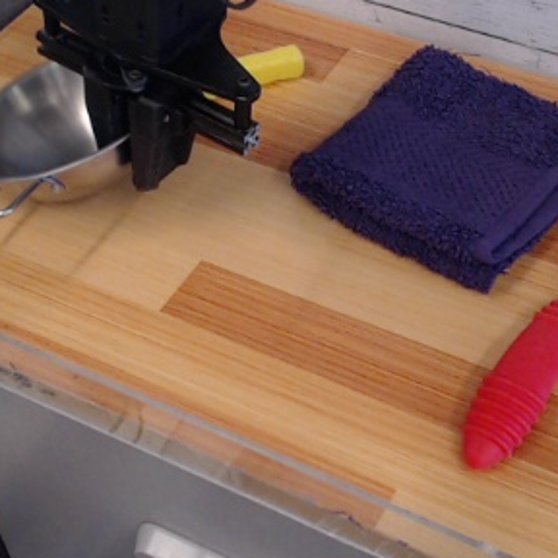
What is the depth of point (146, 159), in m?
0.463
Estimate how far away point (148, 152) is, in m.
0.459
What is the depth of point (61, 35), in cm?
47.3
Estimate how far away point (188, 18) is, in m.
0.443
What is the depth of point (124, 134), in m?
0.480
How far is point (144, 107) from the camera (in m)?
0.445
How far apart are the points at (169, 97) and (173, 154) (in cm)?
4.2
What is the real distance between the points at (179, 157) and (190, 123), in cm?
3.9
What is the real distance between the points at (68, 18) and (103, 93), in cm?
3.1
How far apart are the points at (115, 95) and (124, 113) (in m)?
0.013
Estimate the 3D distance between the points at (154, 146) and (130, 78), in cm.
2.8
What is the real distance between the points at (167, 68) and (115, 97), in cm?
4.0
